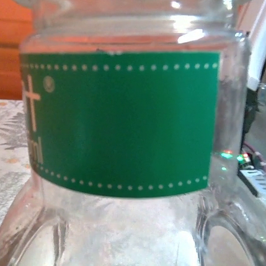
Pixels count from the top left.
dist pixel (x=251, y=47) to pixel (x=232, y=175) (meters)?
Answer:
It comes to 0.21 m.
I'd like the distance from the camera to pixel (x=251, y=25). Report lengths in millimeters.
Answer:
Somewhere near 332 mm.
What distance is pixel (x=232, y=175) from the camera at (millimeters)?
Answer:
Around 414 mm.
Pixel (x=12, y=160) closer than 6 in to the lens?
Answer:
No.
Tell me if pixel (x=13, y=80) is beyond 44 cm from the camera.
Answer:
Yes.
